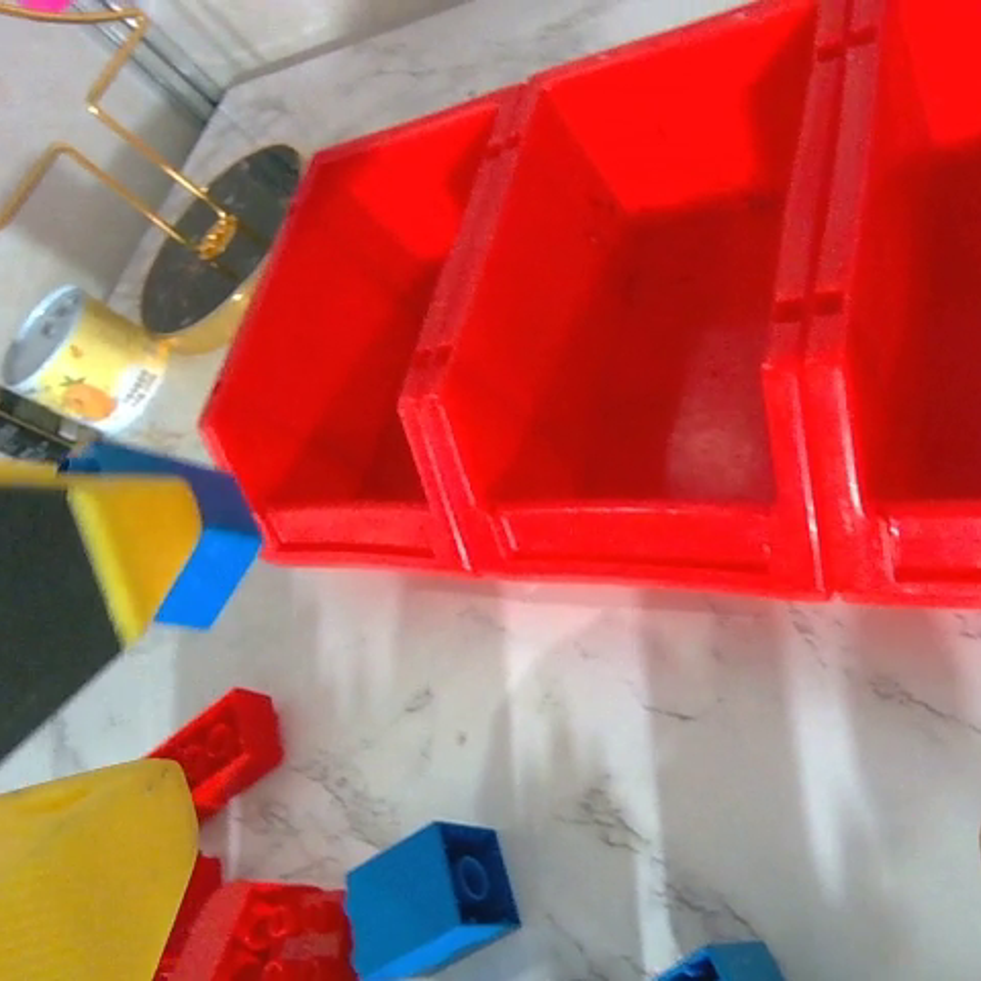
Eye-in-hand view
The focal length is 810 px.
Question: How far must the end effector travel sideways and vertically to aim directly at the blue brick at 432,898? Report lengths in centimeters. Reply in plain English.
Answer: The sideways and vertical offset from the gripper's axis to the blue brick at 432,898 is 4.5 centimetres left and 13.0 centimetres down.

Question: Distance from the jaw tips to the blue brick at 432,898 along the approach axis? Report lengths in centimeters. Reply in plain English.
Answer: To be level with the blue brick at 432,898, the gripper must still advance 9.2 centimetres.

